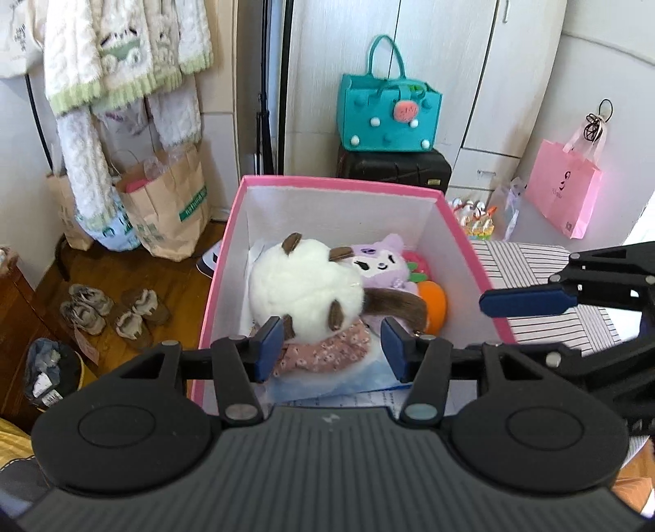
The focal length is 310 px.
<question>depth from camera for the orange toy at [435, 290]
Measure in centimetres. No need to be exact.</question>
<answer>28 centimetres</answer>
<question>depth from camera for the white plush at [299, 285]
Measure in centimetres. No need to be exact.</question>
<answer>20 centimetres</answer>
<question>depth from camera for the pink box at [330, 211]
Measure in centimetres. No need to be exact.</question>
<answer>31 centimetres</answer>
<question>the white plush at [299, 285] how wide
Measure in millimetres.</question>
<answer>80 millimetres</answer>
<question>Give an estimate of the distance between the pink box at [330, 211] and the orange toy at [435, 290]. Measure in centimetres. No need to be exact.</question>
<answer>13 centimetres</answer>
